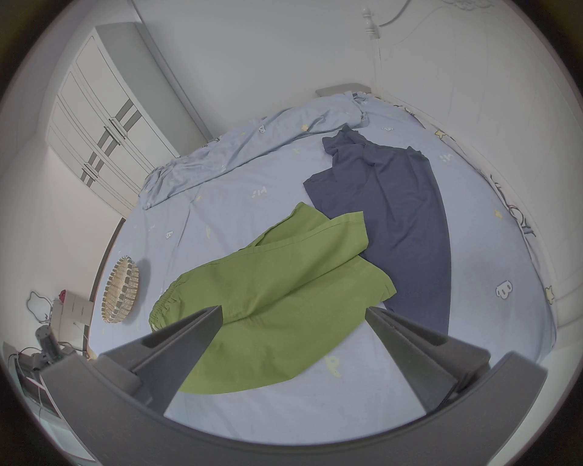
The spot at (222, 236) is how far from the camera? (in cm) Approximately 41.8cm.
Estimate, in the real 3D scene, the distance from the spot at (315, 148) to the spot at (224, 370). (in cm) About 66.1cm apart.
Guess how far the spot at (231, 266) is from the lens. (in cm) It's about 33.0cm away.
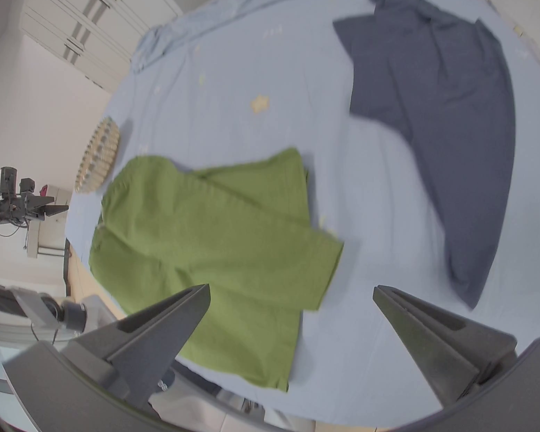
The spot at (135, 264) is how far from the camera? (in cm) Approximately 28.4cm.
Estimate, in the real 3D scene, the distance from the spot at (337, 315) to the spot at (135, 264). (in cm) About 33.4cm apart.
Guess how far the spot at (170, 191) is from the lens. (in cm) It's about 26.8cm away.
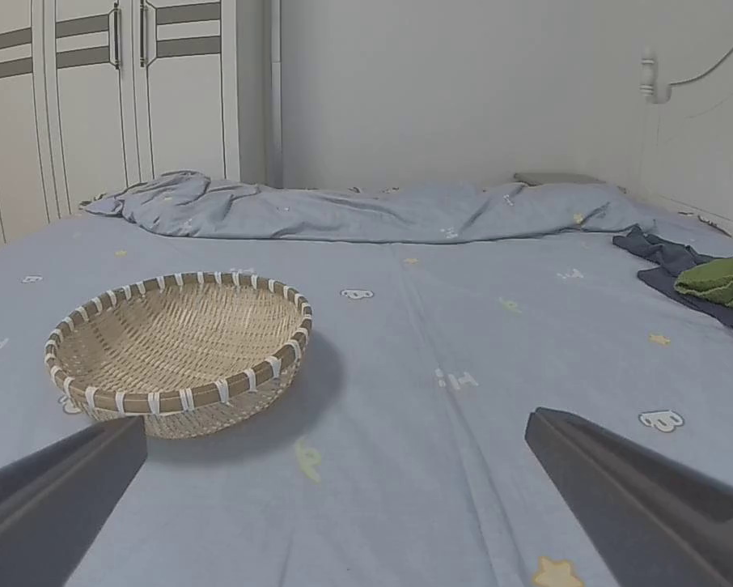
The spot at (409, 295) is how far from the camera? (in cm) Approximately 67.1cm.
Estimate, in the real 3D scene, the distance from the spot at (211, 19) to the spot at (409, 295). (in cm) About 119.3cm apart.
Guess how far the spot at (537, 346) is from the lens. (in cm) It's about 53.6cm away.
